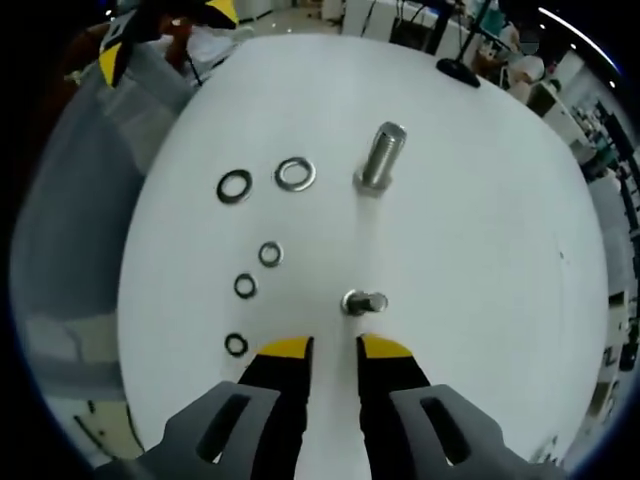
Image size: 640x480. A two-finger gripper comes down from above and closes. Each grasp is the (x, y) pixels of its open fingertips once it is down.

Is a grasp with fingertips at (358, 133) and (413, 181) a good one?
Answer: Yes

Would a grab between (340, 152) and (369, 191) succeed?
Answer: No

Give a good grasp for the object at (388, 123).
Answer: [[344, 148], [417, 171]]

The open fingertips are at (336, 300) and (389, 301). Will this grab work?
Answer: Yes

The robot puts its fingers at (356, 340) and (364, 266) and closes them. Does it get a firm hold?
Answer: Yes

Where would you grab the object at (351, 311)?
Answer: [[338, 306], [387, 305]]

